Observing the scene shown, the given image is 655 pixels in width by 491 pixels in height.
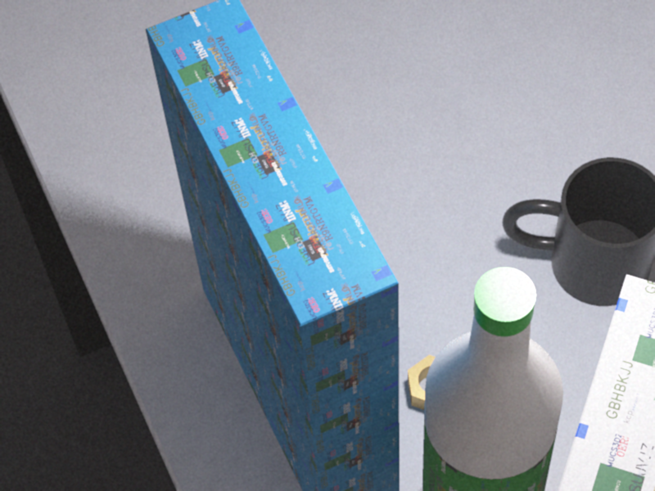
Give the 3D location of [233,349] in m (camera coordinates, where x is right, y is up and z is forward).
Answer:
(-0.064, -0.070, 1.145)

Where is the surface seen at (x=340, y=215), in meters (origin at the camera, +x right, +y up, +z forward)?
(0.006, 0.015, 0.848)

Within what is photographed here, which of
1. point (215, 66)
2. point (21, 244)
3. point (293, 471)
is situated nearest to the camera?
point (215, 66)

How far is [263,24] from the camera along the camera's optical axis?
1288 mm

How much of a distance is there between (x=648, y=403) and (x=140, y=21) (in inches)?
23.91

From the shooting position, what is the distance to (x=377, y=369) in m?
0.903

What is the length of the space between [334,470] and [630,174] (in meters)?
0.299

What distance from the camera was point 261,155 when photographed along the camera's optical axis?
867 mm

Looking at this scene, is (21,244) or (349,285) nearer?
(349,285)

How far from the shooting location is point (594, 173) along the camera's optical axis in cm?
112.9

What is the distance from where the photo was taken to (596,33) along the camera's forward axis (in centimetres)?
127.1

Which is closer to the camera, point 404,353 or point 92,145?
point 404,353

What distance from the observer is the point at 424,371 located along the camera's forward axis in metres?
1.127

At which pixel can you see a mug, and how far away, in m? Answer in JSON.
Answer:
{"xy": [603, 215], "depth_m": 1.182}

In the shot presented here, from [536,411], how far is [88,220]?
0.432 m

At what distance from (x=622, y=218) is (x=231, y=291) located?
308 mm

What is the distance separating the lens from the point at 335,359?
86.9cm

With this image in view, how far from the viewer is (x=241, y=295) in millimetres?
983
